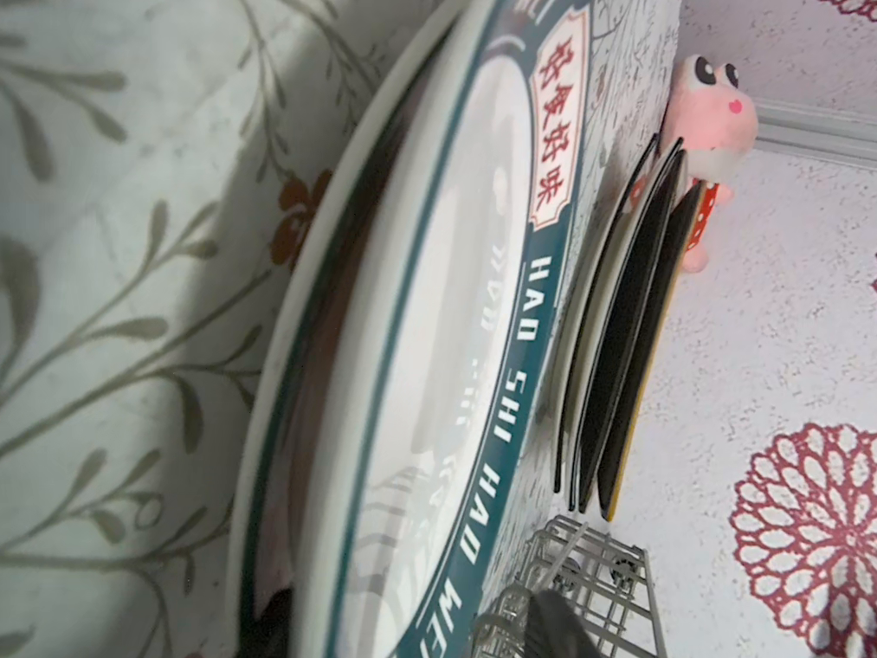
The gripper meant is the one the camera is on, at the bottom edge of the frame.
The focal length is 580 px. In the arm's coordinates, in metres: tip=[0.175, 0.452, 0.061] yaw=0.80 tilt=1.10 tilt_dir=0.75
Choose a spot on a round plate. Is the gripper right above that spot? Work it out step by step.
Round plate: at (395, 618)
Where the gripper would land: (236, 532)
Gap right in the picture ≈ 0.024 m
Gap up in the picture ≈ -0.043 m
Picture right, in the arm's axes = (cos(yaw), sin(yaw)) = (cos(0.80), sin(0.80)) = (0.697, 0.717)
Picture up, in the arm's axes = (-sin(yaw), cos(yaw)) = (-0.717, 0.697)
Move = gap right × picture right + gap up × picture up = 0.024 × (0.697, 0.717) + (-0.043) × (-0.717, 0.697) = (0.048, -0.013) m
Goal = tip + move = (0.175, 0.452) + (0.048, -0.013) = (0.223, 0.439) m
Length of the move = √(0.048² + (-0.013)²) = 0.050 m
Lined up (within 0.02 m)? 0.050 ≥ 0.02, so no
